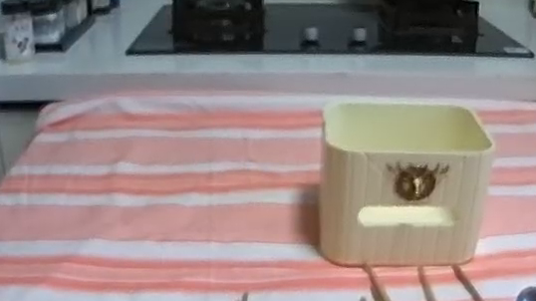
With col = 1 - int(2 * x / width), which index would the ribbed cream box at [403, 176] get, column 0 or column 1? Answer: Column 0
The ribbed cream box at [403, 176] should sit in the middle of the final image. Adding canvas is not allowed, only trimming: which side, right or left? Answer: Left
